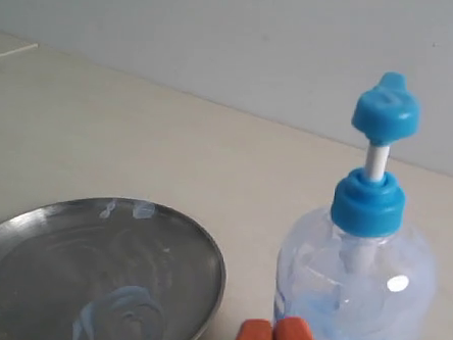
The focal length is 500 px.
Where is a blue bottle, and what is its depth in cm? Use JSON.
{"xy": [355, 288], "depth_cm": 25.4}
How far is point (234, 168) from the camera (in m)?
0.68
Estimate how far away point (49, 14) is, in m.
0.97
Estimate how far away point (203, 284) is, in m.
0.49
